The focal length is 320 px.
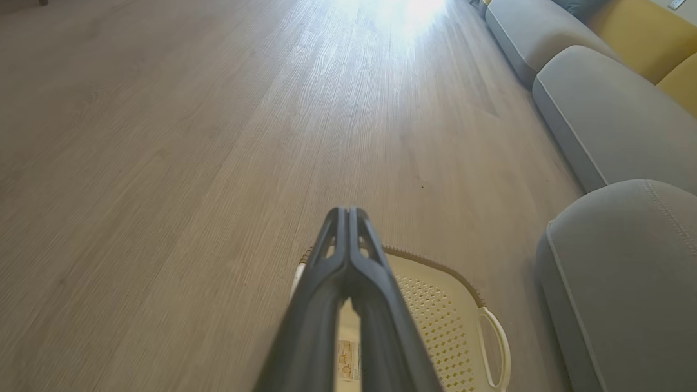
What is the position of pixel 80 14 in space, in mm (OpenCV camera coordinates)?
(-718, -486, 805)

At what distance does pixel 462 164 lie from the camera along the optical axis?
39.69 inches

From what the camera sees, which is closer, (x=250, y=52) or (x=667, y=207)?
(x=667, y=207)

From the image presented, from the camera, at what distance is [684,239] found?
48.7 centimetres

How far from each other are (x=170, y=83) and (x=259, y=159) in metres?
0.311

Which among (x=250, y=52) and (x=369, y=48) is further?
(x=369, y=48)

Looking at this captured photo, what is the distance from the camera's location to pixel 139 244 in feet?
1.703

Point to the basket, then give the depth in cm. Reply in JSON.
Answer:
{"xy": [454, 336], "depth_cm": 51.3}

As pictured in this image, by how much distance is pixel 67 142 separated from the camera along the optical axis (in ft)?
1.901

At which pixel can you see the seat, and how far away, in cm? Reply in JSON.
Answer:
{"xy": [642, 291], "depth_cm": 50.7}

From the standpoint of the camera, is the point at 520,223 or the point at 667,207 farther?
the point at 520,223

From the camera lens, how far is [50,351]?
15.73 inches

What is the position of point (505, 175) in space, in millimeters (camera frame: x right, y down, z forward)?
(539, -72, 1065)

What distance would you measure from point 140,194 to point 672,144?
142.2 centimetres

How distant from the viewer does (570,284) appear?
634 mm

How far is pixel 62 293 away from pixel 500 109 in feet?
5.137

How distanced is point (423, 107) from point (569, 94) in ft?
2.432

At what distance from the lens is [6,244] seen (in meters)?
0.450

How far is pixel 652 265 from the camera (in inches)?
19.93
